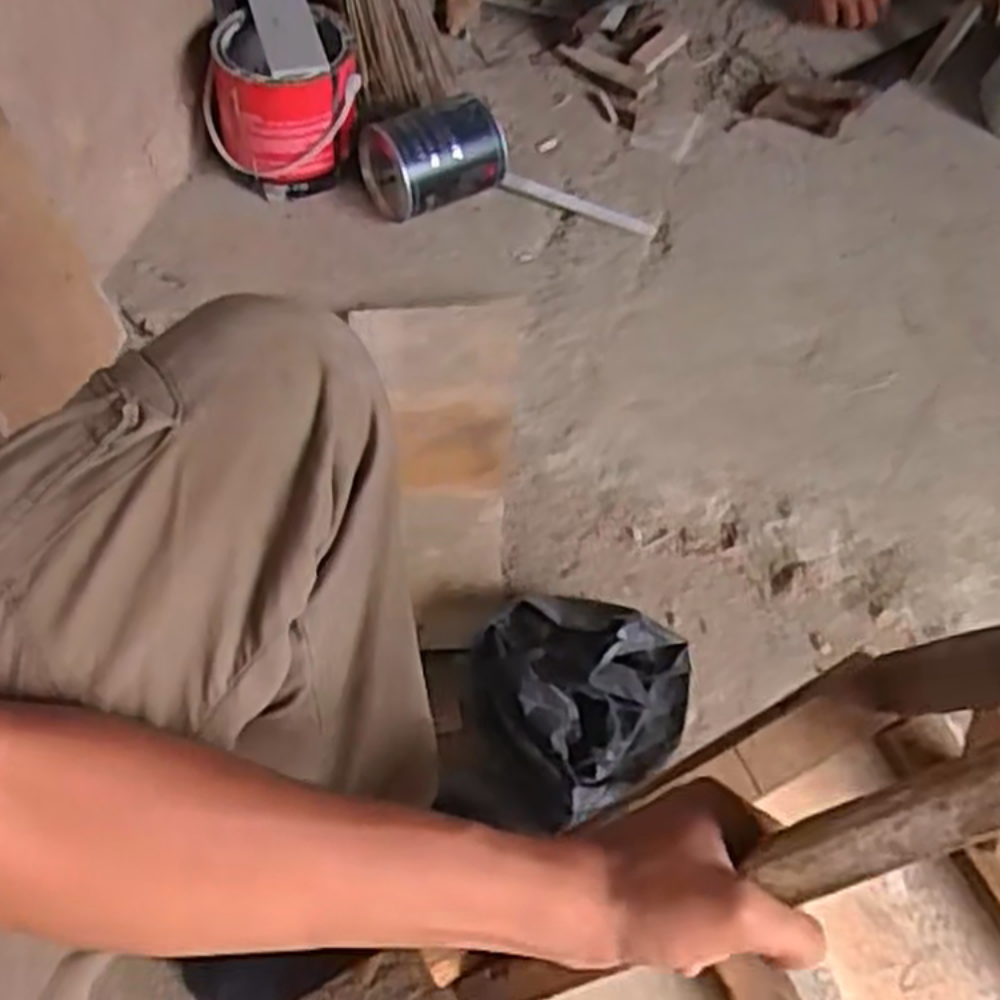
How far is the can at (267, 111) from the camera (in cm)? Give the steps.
Endpoints: (312, 5), (312, 194)
Actual span ~ 21.1 cm
Span in pixels = 194 - 5 = 189 px
Focal length ~ 1030 px
Depth = focal length * actual span / span in pixels = 1030 * 21.1 / 189 = 115.0 cm
